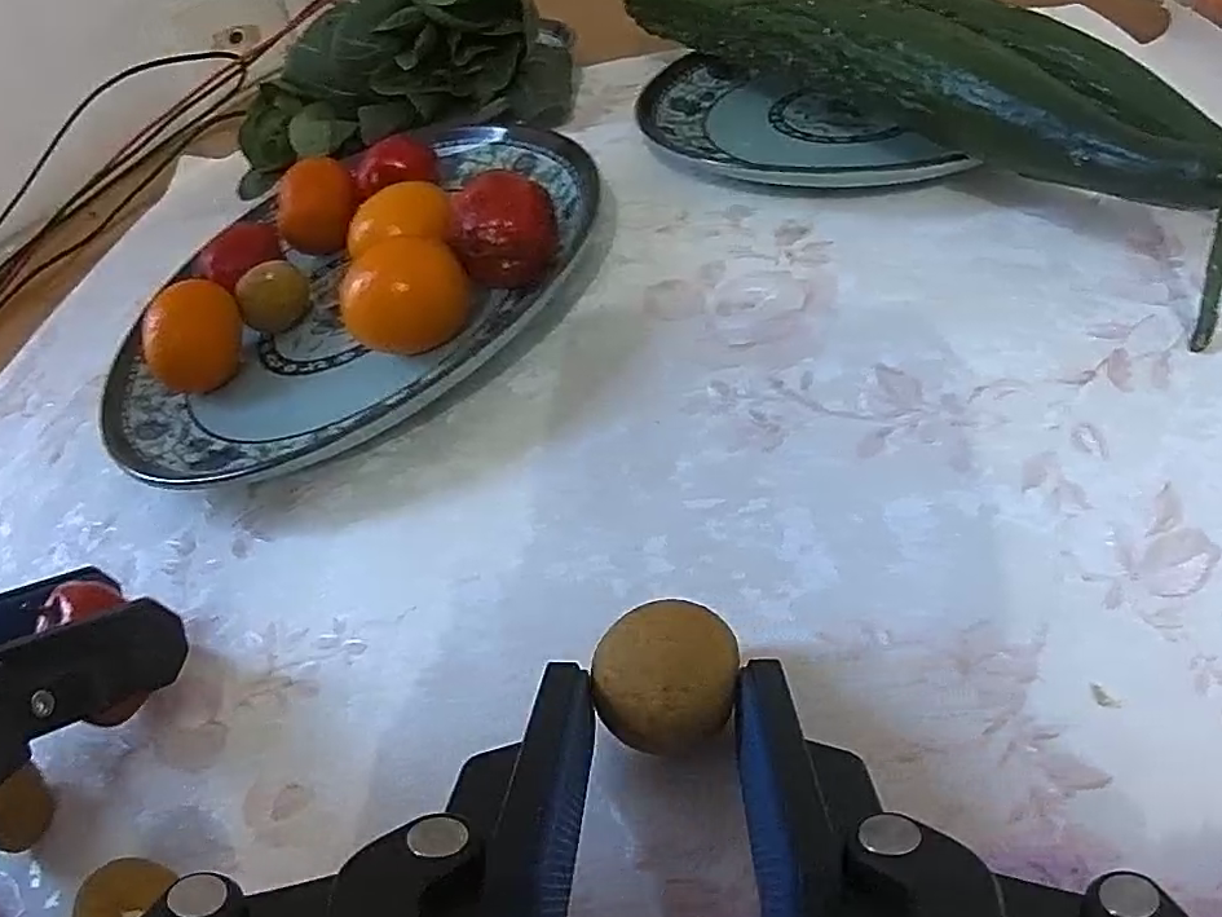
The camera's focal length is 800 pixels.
Which is more close to camera, the small plate near (795, 129) or the round tan fruit near (665, 675)? the round tan fruit
Measure the straight-line distance from the round tan fruit near (665, 675) to the small plate near (795, 129). A rough figure will do. Write numbers in words. twenty-one centimetres
open gripper how much for the round tan fruit near (665, 675)? A rough figure will do. Write numbers in words. two centimetres
